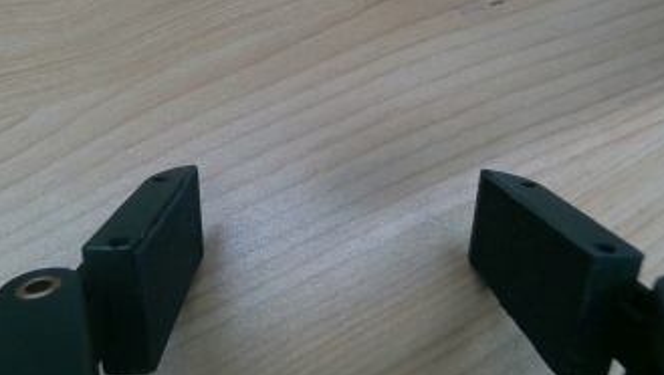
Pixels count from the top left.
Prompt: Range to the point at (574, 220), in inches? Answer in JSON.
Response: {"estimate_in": 2.8}

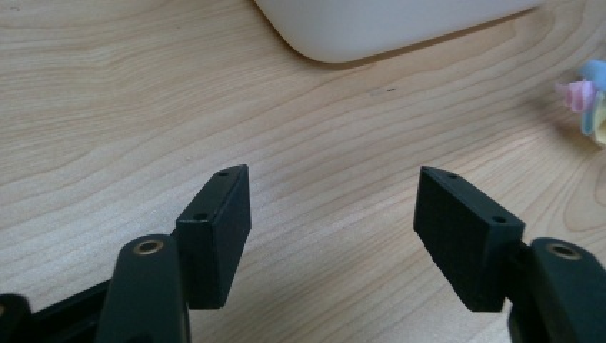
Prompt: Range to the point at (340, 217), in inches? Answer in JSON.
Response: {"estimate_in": 5.4}

